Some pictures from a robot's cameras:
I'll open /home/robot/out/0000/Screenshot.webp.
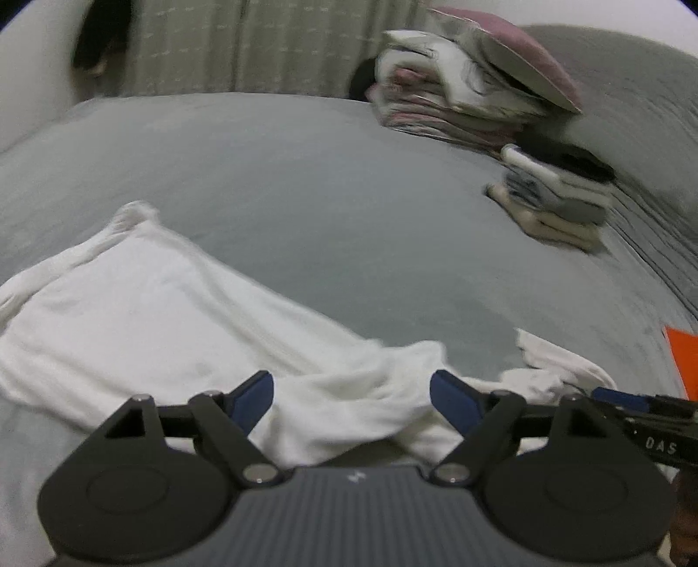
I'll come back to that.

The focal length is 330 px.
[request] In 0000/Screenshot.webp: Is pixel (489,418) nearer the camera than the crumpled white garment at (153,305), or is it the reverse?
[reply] pixel (489,418)
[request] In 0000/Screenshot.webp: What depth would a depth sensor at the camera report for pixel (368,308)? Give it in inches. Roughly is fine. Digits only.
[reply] 11
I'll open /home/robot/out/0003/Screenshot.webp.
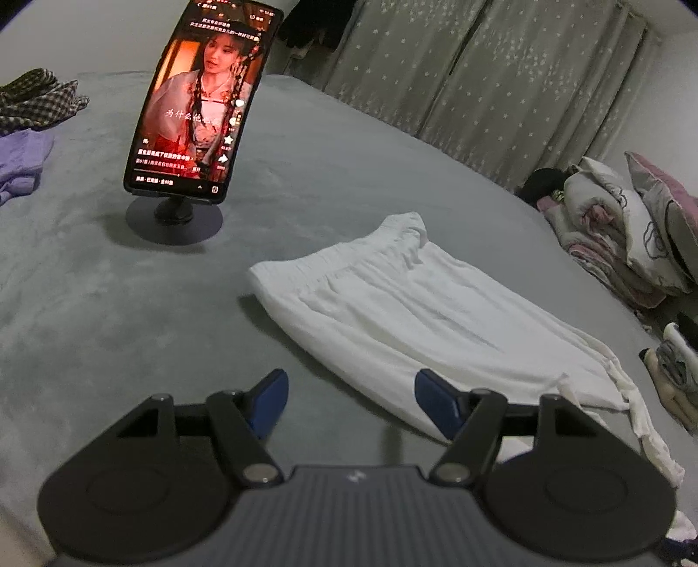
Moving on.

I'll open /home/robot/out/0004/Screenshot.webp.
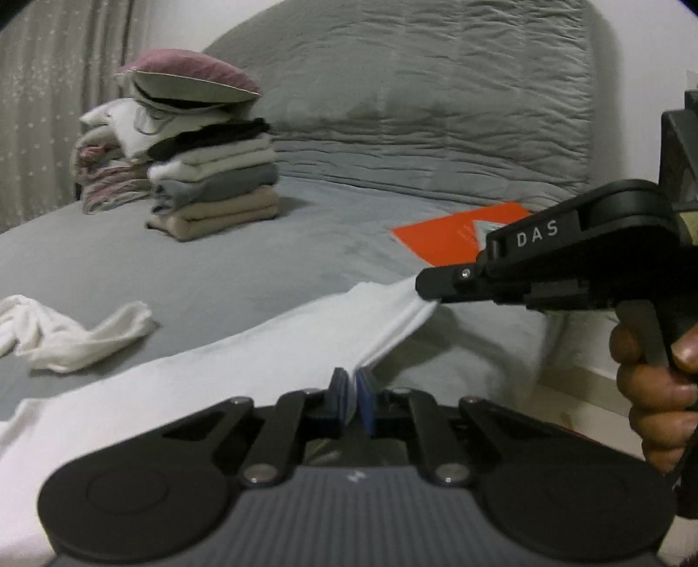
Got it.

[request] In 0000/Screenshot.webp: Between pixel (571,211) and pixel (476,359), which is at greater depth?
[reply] pixel (571,211)
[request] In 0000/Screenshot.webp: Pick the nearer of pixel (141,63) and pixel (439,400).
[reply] pixel (439,400)
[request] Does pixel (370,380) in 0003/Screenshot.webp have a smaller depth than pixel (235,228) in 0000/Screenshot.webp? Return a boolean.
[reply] true
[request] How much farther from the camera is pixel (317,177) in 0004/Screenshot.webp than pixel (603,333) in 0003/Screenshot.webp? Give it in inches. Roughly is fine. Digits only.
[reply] 8
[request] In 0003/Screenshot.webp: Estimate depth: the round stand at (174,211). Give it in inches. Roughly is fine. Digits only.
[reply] 9
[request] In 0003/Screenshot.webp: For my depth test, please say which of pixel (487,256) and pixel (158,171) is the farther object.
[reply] pixel (487,256)
